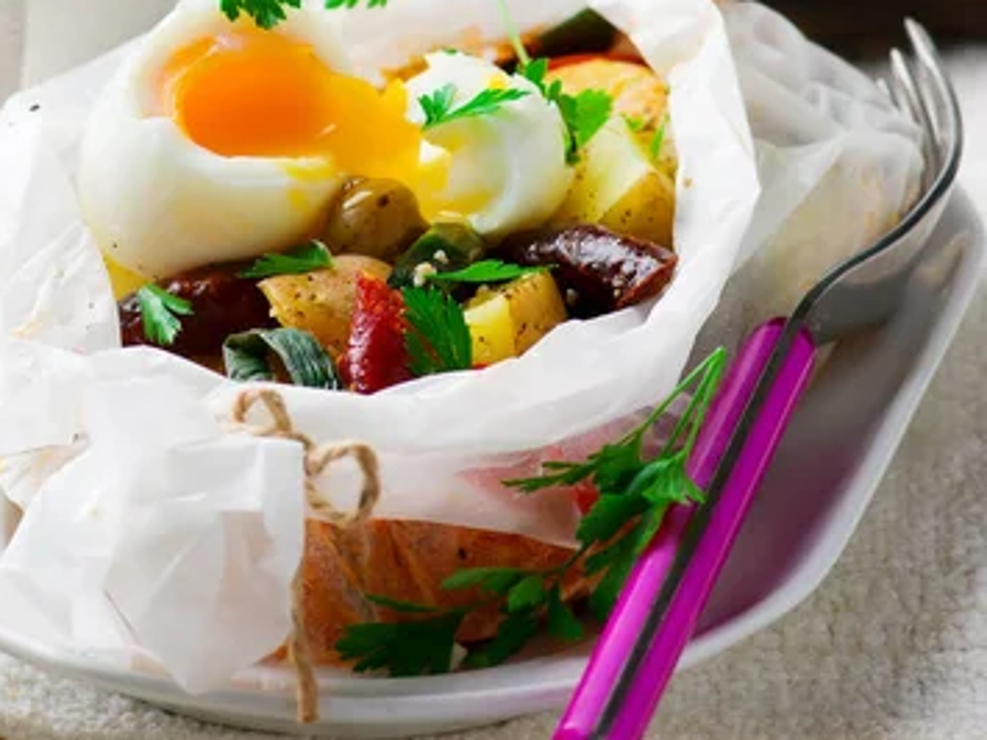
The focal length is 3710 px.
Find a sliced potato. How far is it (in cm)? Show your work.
Pixel: (321, 299)
Opposite edges: (276, 318), (387, 268)
Apparent span = sqrt((387 - 276)**2 + (318 - 268)**2) = 122 px
Real span ~ 2.1 cm
Distance = focal length * real span / apparent span = 3710 * 2.1 / 122 = 63.9 cm
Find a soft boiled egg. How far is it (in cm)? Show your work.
Pixel: (234, 140)
Opposite edges: (79, 182), (407, 98)
Apparent span = sqrt((407 - 79)**2 + (182 - 98)**2) = 339 px
Real span ~ 6.1 cm
Distance = focal length * real span / apparent span = 3710 * 6.1 / 339 = 66.8 cm
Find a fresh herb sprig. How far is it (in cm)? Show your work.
Pixel: (593, 557)
Opposite edges: (390, 674), (724, 363)
Apparent span = sqrt((724 - 390)**2 + (674 - 363)**2) = 456 px
Real span ~ 7.5 cm
Distance = focal length * real span / apparent span = 3710 * 7.5 / 456 = 61.0 cm
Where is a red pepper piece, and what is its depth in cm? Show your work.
Pixel: (376, 338)
Opposite edges: (376, 276), (376, 390)
Apparent span = 390 - 276 = 114 px
Real span ~ 1.9 cm
Distance = focal length * real span / apparent span = 3710 * 1.9 / 114 = 61.8 cm
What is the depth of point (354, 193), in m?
0.66
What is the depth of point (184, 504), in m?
0.57
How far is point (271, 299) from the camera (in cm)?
63.9
